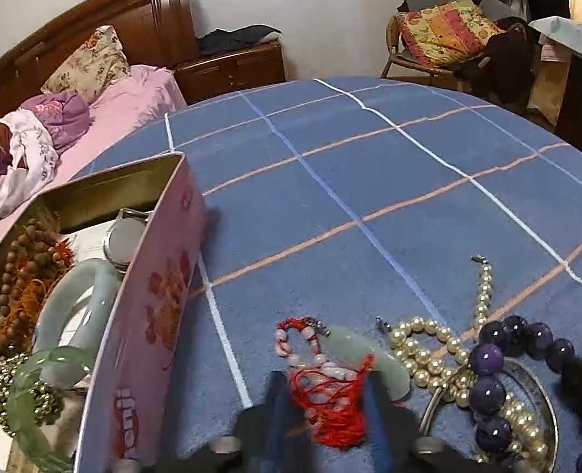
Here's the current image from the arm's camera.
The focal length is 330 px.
Input: Using depth, how far is the open pink tin near (158,302) from the blue checked cloth near (374,166)? Answer in inches.
Output: approx 6.7 inches
Input: Using depth, how far is the pale jade pendant near (377,361) from the point at (433,40)? Answer in inches.
Output: approx 58.0 inches
Input: Using depth, how far is the point at (65,323) from the point at (112,130)? Answer in inches.
Output: approx 39.4 inches
